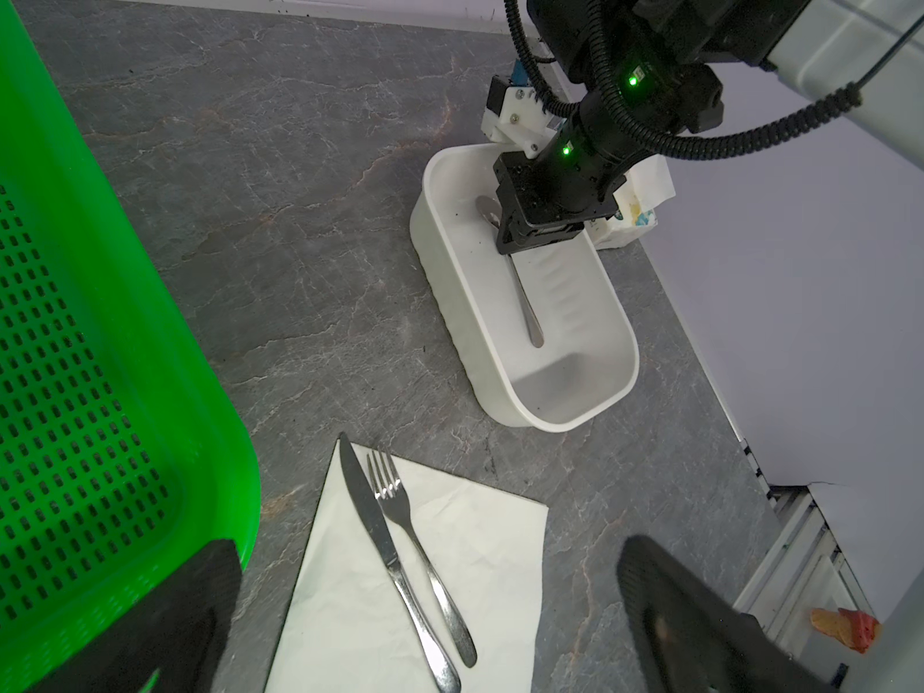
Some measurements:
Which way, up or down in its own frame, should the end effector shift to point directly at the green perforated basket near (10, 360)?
Down
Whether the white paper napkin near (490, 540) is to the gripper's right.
Yes
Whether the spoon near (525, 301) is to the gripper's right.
Yes
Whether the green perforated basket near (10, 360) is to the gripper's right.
No
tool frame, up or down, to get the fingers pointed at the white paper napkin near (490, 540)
Down
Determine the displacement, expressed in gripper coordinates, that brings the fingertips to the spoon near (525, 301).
11.7cm to the right, 6.2cm down, 32.3cm forward
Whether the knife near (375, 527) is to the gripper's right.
No
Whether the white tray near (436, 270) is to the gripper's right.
Yes
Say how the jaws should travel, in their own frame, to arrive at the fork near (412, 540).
0.4cm to the left, 17.1cm down, 13.9cm forward
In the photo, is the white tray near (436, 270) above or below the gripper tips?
Above
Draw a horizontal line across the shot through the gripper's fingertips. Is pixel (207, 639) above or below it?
Below
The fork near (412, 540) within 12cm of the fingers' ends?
No
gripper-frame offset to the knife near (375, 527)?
3.0cm to the left, 15.6cm down, 13.8cm forward
